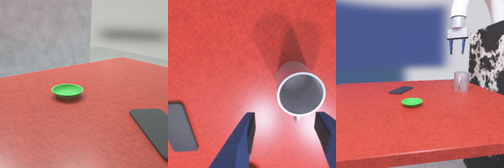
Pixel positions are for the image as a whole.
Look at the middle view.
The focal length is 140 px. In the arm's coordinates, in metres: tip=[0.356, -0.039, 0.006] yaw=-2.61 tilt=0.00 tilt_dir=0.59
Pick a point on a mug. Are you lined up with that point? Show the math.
Mug: at (298, 90)
Where the gripper would land: (280, 85)
Error right in the picture ≈ 0.048 m
Error up in the picture ≈ -0.045 m
Picture right, in the arm's axes = (cos(yaw), sin(yaw)) = (cos(-2.61), sin(-2.61)) = (-0.862, -0.507)
Picture up, in the arm's axes = (-sin(yaw), cos(yaw)) = (0.507, -0.862)
Move = error right × picture right + error up × picture up = 0.048 × (-0.862, -0.507) + (-0.045) × (0.507, -0.862) = (-0.064, 0.014) m
Target = tip + move = (0.356, -0.039) + (-0.064, 0.014) = (0.292, -0.025) m
Length of the move = √((-0.064)² + 0.014²) = 0.066 m
Lined up (within 0.02 m)? 0.066 ≥ 0.02, so no
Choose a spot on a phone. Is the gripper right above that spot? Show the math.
Phone: at (176, 126)
Where the gripper would land: (280, 85)
Error right in the picture ≈ -0.263 m
Error up in the picture ≈ -0.143 m
Picture right, in the arm's axes = (cos(yaw), sin(yaw)) = (cos(-2.61), sin(-2.61)) = (-0.862, -0.507)
Picture up, in the arm's axes = (-sin(yaw), cos(yaw)) = (0.507, -0.862)
Move = error right × picture right + error up × picture up = -0.263 × (-0.862, -0.507) + (-0.143) × (0.507, -0.862) = (0.154, 0.257) m
Target = tip + move = (0.356, -0.039) + (0.154, 0.257) = (0.510, 0.218) m
Length of the move = √(0.154² + 0.257²) = 0.300 m
Lined up (within 0.02 m)? 0.300 ≥ 0.02, so no
